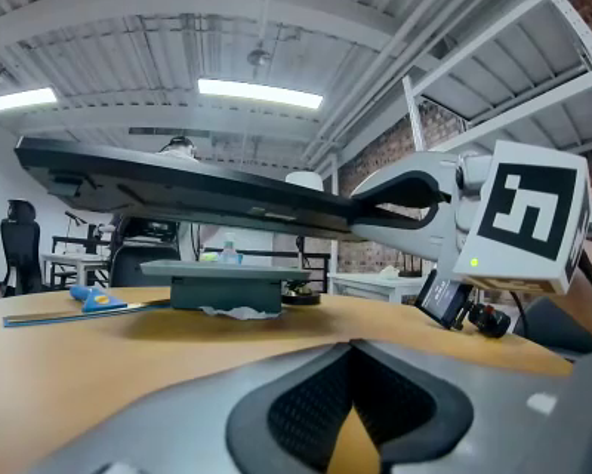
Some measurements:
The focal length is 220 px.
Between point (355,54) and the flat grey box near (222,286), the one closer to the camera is the flat grey box near (222,286).
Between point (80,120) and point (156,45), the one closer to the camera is point (156,45).
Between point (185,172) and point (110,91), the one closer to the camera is point (185,172).
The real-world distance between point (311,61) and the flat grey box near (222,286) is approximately 2.7 metres.
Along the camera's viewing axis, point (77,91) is 1.8 metres out.
